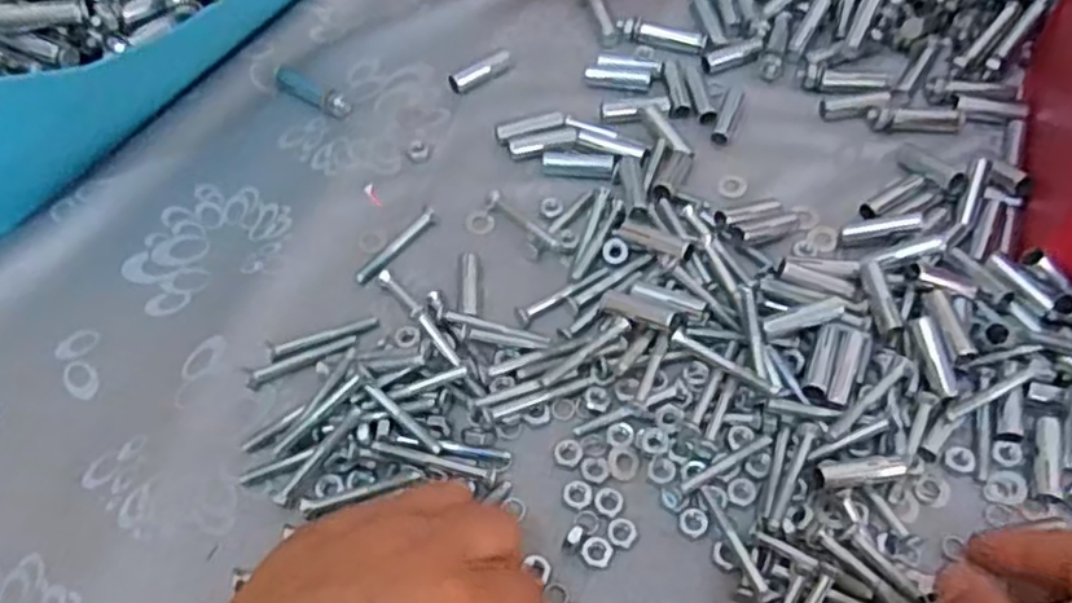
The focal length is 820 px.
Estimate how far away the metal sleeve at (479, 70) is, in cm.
49.2
